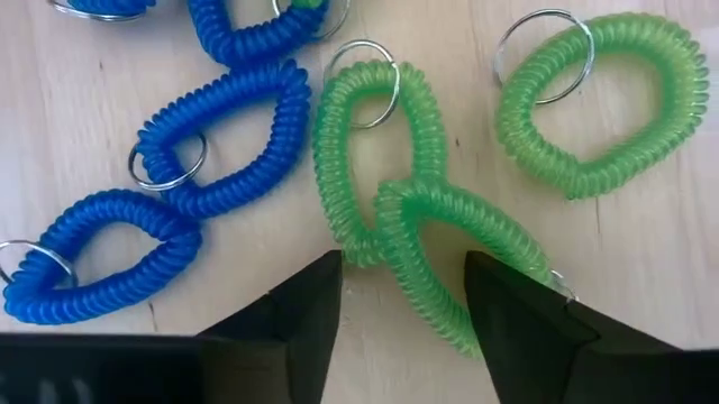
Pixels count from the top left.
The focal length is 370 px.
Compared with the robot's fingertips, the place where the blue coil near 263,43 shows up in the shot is higher.
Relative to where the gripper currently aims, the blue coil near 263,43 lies 3.9 cm left and 6.4 cm up.
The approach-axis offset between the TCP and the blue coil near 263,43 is 1.9 cm.
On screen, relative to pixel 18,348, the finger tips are higher.
